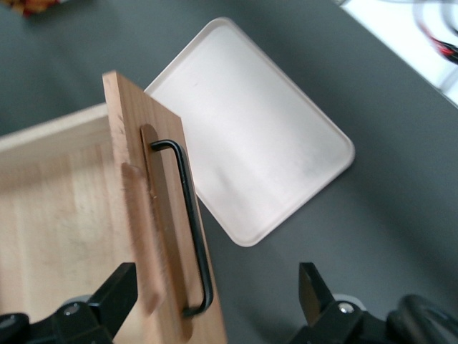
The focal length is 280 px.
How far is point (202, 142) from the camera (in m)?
0.553
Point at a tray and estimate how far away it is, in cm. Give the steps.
Position in the image: (250, 129)
Opposite edges: (177, 55), (303, 204)
Apparent size = √((303 - 177)² + (204 - 55)²) = 195 px
Physical size ≈ 39.7 cm
Depth = focal length · physical size / apparent size = 280 · 39.7 / 195 = 57.0 cm
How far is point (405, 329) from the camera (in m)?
0.085
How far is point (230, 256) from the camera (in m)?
0.520
